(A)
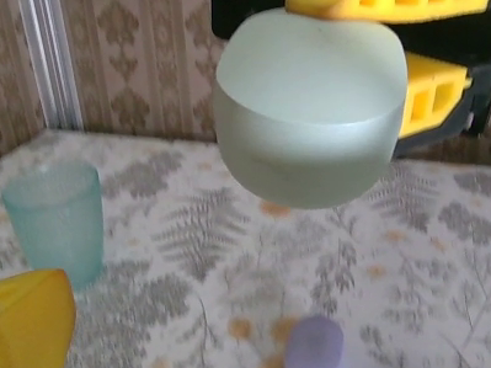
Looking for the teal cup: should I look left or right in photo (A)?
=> left
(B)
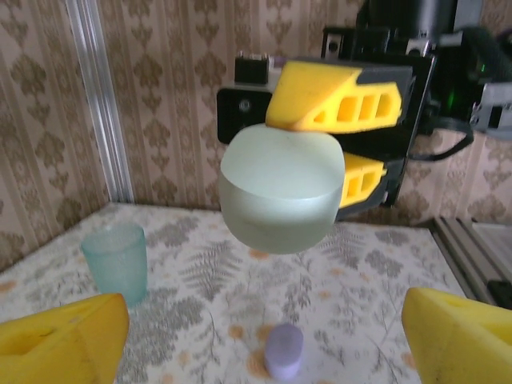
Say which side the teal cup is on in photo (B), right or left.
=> left
